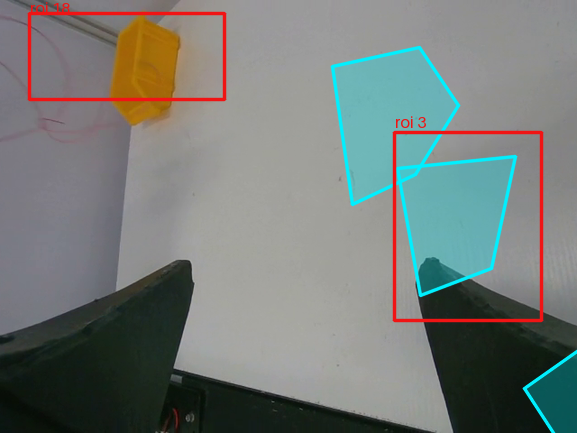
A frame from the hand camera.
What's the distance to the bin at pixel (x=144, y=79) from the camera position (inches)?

28.0

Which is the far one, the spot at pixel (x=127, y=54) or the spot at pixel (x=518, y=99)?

spot at pixel (x=127, y=54)

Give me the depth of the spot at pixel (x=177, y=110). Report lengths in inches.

28.8

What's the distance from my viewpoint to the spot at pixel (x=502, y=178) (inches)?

11.7

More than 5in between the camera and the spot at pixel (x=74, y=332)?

No.

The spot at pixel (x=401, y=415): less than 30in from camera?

Yes.

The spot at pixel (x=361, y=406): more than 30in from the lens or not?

No.

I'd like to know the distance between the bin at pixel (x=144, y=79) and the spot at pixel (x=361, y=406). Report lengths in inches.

25.2

